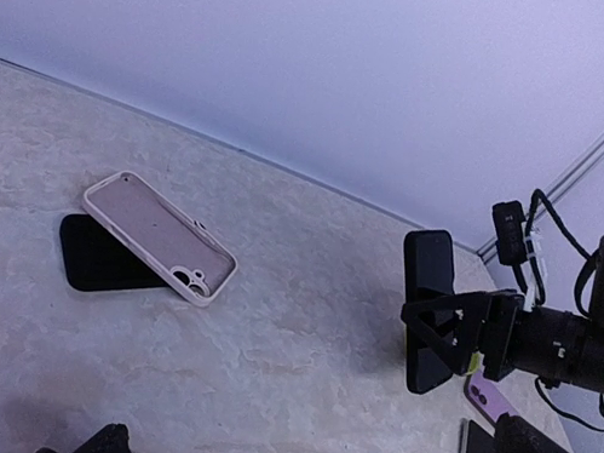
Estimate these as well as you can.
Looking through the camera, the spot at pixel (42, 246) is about 12 inches away.
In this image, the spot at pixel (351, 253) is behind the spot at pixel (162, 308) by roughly 10 inches.
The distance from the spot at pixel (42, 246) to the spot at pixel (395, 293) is 18 inches.
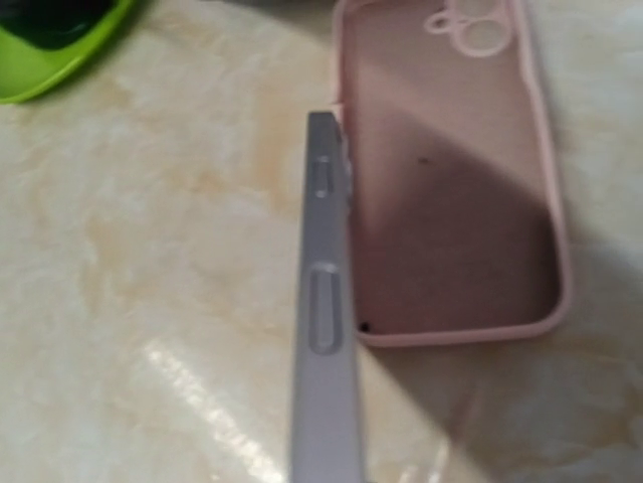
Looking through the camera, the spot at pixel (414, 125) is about 8 inches away.
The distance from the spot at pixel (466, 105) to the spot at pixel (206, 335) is 5 inches.
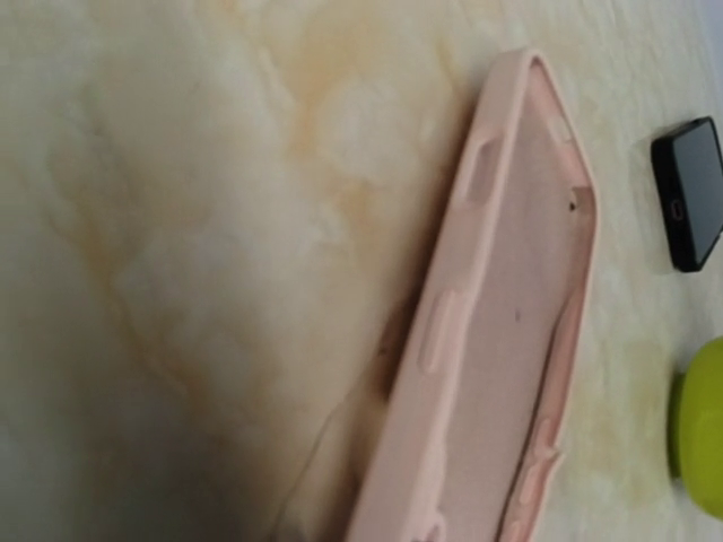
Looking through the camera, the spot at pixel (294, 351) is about 4 inches away.
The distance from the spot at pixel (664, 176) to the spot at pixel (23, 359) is 12 inches.
